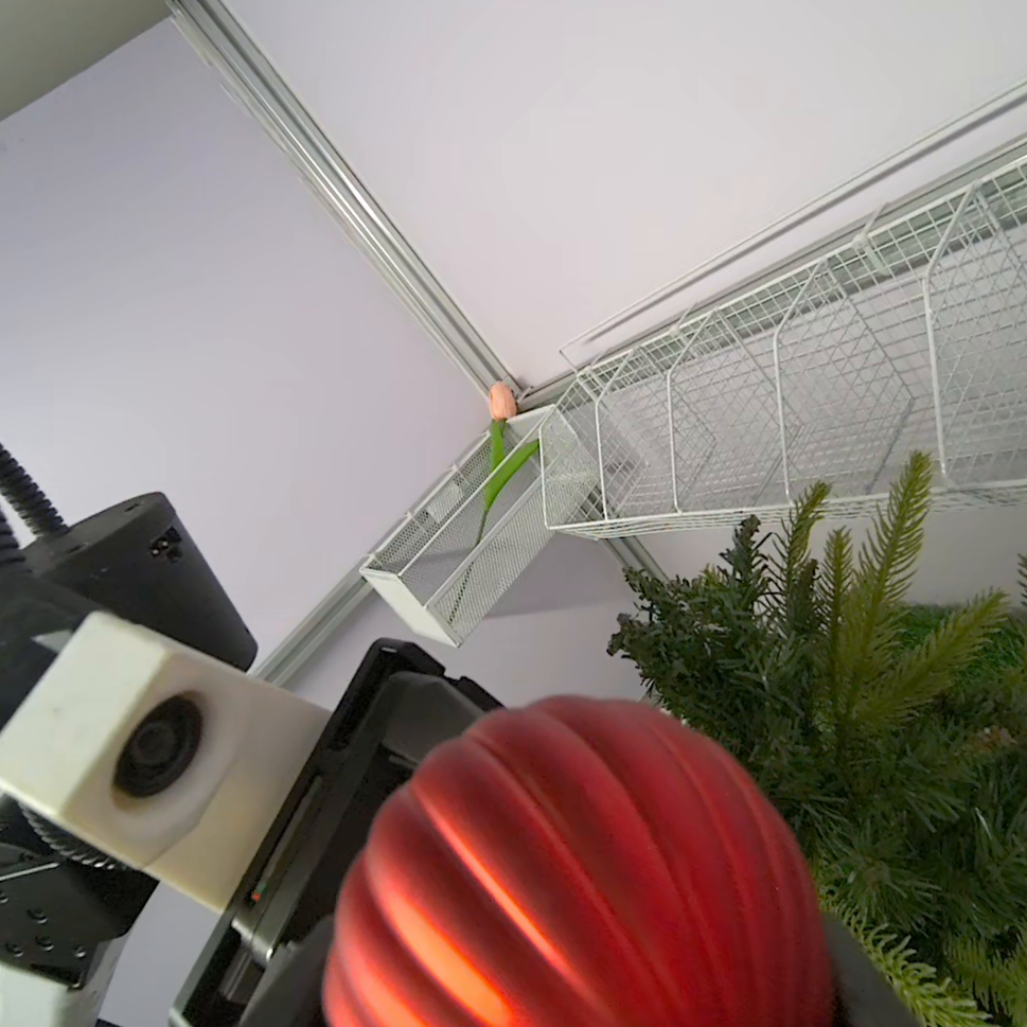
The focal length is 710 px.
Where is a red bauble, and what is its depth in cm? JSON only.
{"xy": [580, 975], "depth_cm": 6.5}
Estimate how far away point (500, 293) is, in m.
0.81
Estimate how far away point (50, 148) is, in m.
0.75
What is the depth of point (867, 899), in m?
0.26
